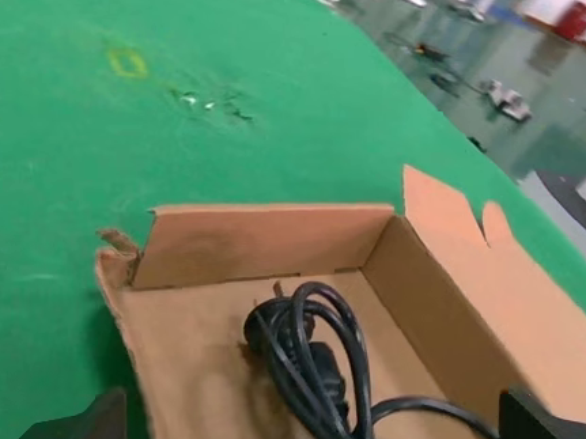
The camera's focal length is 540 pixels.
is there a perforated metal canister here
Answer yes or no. no
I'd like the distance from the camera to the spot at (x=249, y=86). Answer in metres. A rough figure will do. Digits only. 0.51
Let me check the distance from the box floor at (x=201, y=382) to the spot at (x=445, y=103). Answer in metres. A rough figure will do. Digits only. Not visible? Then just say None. 3.33
